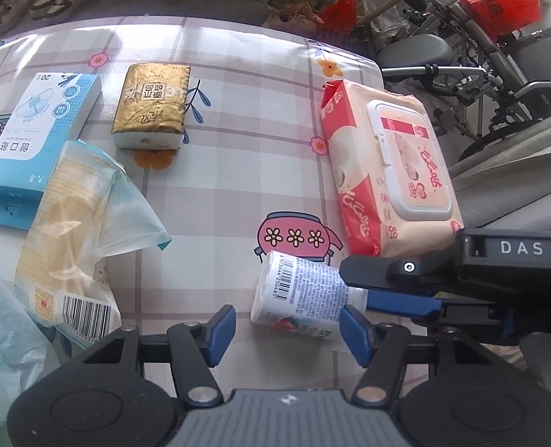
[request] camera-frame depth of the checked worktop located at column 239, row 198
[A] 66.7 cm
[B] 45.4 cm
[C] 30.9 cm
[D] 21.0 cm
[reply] D
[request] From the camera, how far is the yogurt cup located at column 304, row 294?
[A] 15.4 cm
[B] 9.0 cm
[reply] A
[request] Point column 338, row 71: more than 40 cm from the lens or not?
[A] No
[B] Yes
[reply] A
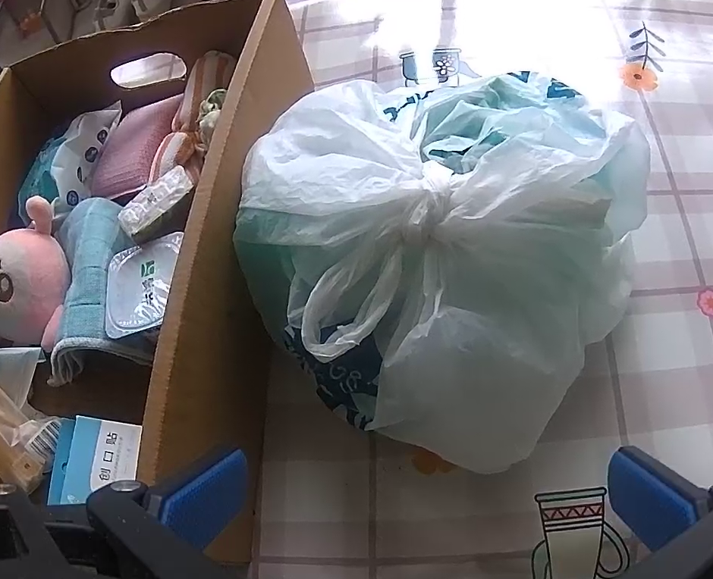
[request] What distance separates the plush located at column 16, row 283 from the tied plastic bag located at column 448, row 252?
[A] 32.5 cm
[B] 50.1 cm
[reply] A
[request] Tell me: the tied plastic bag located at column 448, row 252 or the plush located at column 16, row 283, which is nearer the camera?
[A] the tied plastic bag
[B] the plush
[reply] A
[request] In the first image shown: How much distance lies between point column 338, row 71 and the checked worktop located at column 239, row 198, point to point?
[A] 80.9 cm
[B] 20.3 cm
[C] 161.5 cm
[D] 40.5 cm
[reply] B
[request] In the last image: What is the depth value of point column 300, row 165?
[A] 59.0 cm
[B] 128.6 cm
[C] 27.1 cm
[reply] C
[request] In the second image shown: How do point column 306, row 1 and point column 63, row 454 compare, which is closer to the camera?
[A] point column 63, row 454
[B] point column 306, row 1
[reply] A
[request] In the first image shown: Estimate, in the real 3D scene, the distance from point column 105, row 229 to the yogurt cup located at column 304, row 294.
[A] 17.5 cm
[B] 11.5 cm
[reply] B
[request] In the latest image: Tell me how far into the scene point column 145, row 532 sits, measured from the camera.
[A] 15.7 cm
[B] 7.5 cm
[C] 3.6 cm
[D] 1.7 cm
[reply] B
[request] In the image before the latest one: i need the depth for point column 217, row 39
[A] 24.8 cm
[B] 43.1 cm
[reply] A
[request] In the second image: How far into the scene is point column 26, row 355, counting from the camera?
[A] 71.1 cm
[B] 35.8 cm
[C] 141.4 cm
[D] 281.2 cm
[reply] B
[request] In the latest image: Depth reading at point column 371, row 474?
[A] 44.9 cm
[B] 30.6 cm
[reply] B
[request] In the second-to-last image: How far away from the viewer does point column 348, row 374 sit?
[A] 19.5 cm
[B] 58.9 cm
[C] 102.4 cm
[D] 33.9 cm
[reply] A
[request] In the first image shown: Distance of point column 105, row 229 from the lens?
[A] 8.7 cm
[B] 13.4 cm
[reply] B
